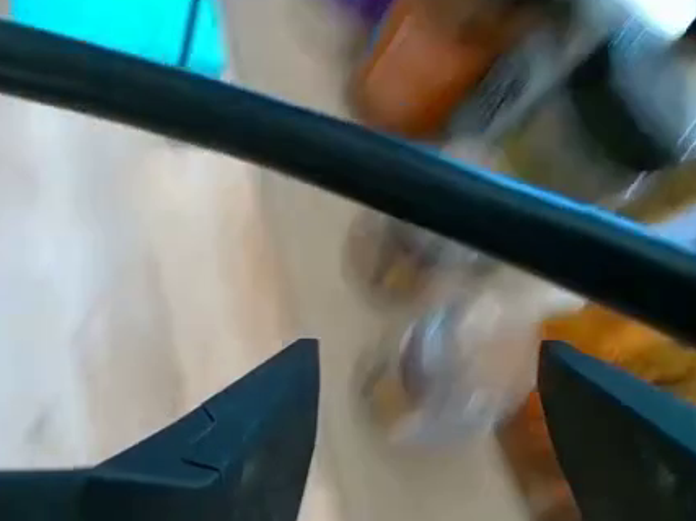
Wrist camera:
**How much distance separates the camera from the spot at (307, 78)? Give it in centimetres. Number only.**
23.5

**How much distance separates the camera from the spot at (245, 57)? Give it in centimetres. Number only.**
23.0

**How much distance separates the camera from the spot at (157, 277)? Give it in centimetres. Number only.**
32.6

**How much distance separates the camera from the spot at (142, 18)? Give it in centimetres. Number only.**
37.5

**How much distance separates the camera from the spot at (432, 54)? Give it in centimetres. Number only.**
18.5

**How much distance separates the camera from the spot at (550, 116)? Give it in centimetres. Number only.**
16.2

